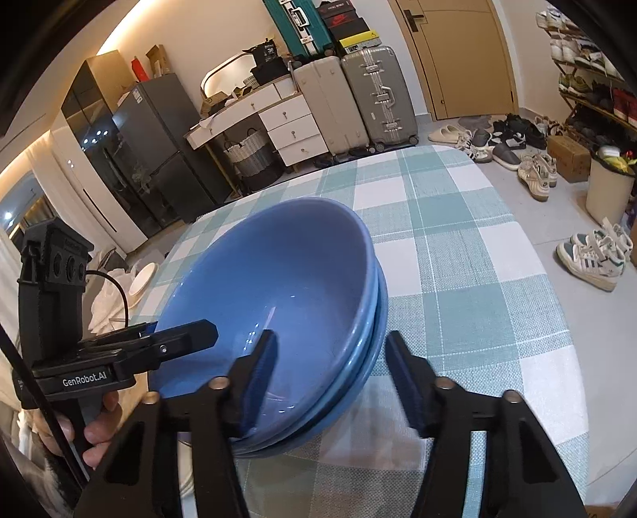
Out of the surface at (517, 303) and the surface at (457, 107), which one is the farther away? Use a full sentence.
Out of the surface at (517, 303) and the surface at (457, 107), the one further from the camera is the surface at (457, 107).
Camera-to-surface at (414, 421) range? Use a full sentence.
The estimated depth of the surface at (414, 421) from the camera is 6.8 cm.
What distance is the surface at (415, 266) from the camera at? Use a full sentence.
The z-distance from the camera to the surface at (415, 266) is 25.9 cm.
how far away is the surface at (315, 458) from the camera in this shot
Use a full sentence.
The estimated depth of the surface at (315, 458) from the camera is 16.0 cm.
